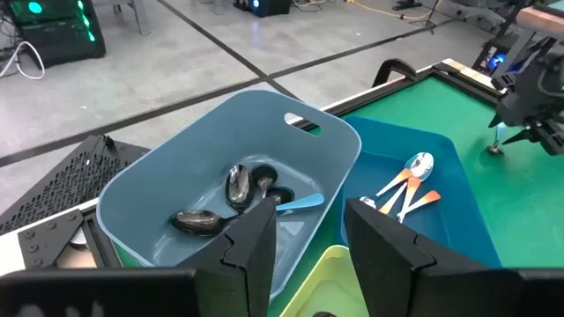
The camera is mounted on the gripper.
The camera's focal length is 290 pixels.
the spoon at (240, 185), width
Measure in inches. Answer: 1.5
Roughly how far is the light blue bin at (241, 135) from the spoon at (240, 185) in the actual scene in inches? Answer: 2.9
How long is it, the spoon at (240, 185) in inches? Answer: 2.7
Let me know the depth of the spoon at (240, 185). Measure in inches. Answer: 15.7
i need the depth for the light blue bin at (241, 135)
Measure in inches. Answer: 16.3
